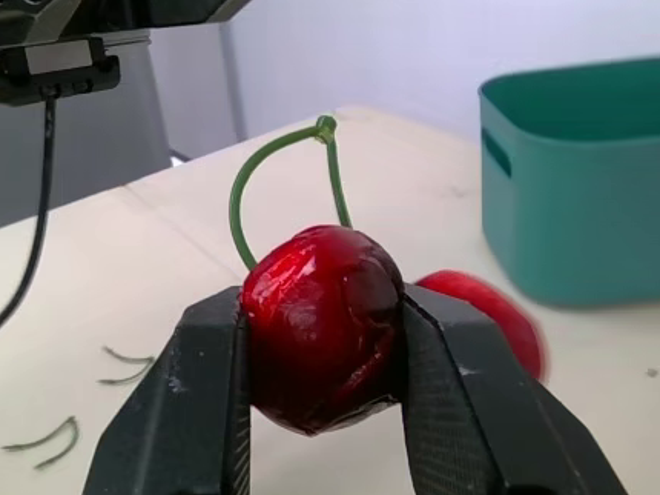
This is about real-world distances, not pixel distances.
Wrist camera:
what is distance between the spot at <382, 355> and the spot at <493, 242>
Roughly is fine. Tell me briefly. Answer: Around 49 centimetres.
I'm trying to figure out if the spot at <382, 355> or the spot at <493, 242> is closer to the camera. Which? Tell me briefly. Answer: The spot at <382, 355> is nearer.
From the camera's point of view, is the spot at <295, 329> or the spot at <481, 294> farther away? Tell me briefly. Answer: That would be the spot at <481, 294>.
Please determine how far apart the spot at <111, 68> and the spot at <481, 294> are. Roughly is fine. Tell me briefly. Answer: Just about 12 centimetres.
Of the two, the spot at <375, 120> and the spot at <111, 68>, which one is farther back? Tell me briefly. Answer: The spot at <375, 120>, it's more distant.
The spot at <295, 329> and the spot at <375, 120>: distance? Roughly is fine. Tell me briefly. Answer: Roughly 82 centimetres in a straight line.
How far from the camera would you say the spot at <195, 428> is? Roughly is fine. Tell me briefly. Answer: The depth is 6 centimetres.
